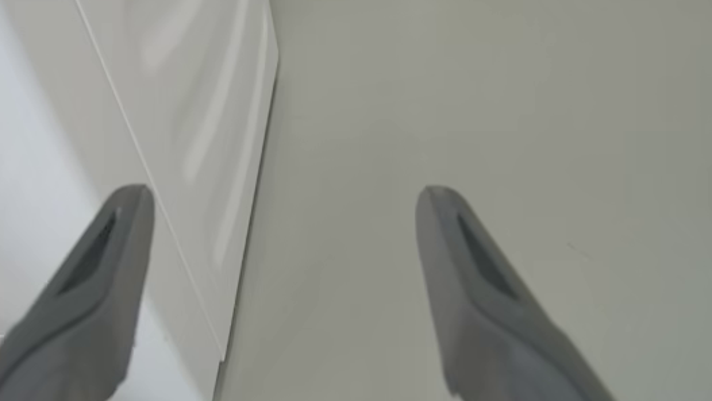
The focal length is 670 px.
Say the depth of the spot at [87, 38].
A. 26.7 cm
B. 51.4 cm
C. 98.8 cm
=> A
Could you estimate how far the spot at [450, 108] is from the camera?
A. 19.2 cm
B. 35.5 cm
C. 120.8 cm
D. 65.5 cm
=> D
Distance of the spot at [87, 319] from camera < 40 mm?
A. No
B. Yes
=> A
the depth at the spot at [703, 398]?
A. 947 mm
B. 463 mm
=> B
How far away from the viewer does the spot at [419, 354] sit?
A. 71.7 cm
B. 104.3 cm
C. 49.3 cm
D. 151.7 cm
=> C
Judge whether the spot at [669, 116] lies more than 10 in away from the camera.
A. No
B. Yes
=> B
